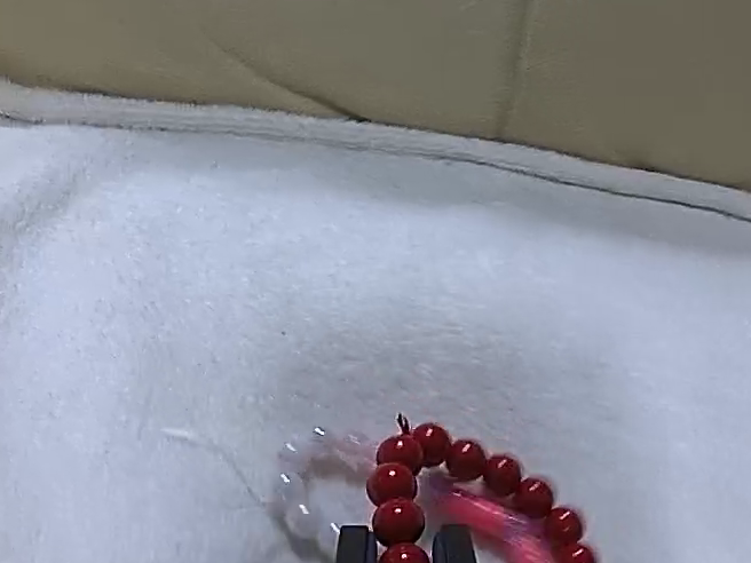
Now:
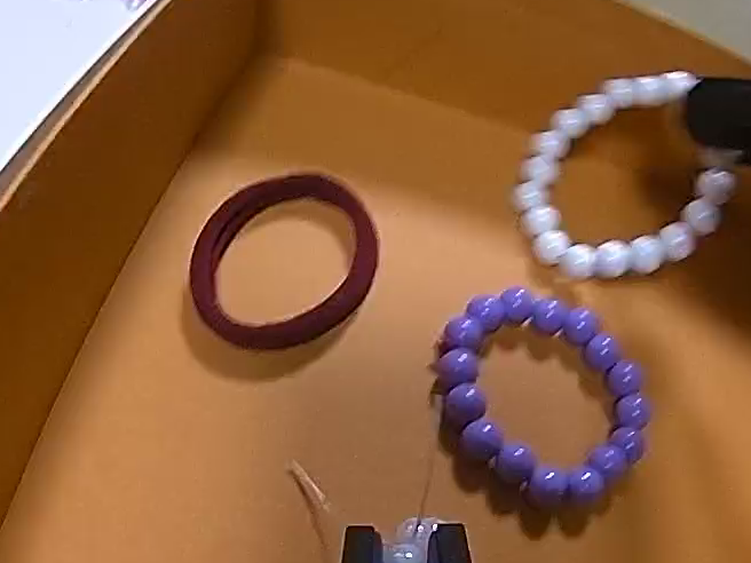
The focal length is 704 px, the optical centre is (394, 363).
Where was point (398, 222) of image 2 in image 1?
out of view
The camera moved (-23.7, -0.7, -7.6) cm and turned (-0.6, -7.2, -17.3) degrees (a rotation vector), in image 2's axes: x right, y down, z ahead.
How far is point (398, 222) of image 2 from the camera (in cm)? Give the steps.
In image 1: out of view, so can't triangulate
Estimated depth ≈ 19.0 cm
